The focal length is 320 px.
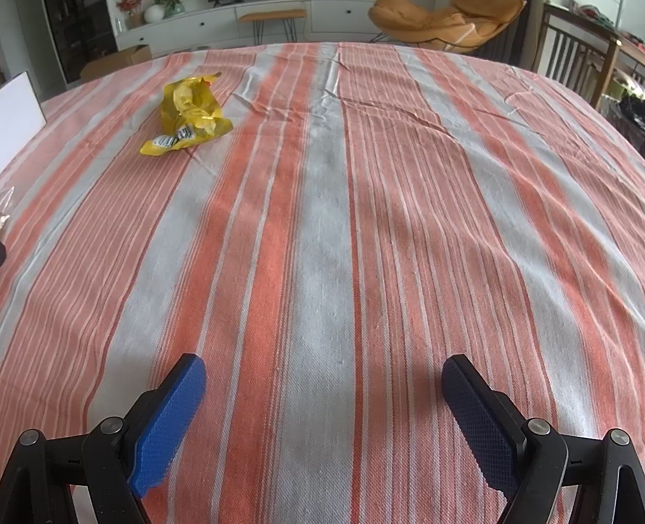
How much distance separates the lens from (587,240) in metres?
0.153

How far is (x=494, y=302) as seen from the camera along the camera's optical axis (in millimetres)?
131

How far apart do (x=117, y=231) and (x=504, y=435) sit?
20.5cm

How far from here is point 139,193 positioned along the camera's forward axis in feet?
0.608

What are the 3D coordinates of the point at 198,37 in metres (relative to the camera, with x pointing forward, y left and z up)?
(2.038, 1.009, 1.856)

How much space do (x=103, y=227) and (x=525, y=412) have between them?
0.787 ft

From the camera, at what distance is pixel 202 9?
1.959m

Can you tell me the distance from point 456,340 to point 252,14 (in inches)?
105.46

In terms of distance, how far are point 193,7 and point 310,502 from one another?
3125 millimetres

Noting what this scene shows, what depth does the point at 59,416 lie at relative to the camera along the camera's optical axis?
0.095m

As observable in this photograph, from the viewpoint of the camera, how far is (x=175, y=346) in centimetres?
12.0

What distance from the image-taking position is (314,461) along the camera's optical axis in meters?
0.094

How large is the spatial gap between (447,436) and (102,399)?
5.41 inches

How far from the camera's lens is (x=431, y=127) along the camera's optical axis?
0.228m

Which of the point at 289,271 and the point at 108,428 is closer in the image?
the point at 108,428

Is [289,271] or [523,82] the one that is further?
[523,82]

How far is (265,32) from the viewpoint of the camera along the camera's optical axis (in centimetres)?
204.0

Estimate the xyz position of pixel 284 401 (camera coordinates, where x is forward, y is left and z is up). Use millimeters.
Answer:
(108, 13, -50)

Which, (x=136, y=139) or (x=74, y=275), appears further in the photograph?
(x=136, y=139)

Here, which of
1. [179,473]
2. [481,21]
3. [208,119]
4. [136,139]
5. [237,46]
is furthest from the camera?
[237,46]

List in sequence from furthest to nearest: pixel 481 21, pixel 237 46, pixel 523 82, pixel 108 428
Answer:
1. pixel 237 46
2. pixel 481 21
3. pixel 523 82
4. pixel 108 428

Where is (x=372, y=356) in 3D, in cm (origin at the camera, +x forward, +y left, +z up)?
(11.8, -1.9, -3.6)

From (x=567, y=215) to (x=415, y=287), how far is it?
5.14 inches
